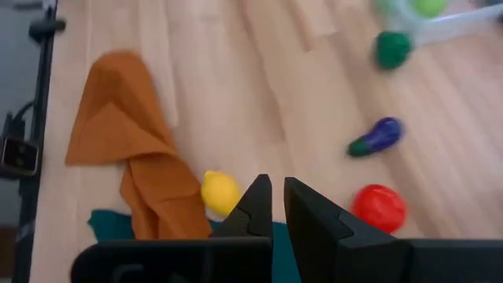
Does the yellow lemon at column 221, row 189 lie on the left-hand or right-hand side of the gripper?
Going by the photo, left.
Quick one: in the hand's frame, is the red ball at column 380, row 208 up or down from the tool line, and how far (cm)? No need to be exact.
The gripper should go 10cm down.
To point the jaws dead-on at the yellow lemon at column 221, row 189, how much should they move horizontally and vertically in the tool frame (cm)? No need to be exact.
Move 4cm to the left and 9cm down.
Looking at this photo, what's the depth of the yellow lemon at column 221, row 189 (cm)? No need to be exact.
28cm, roughly.
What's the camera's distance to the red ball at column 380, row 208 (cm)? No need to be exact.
Estimated at 27cm.
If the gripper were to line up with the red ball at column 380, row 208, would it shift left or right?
right
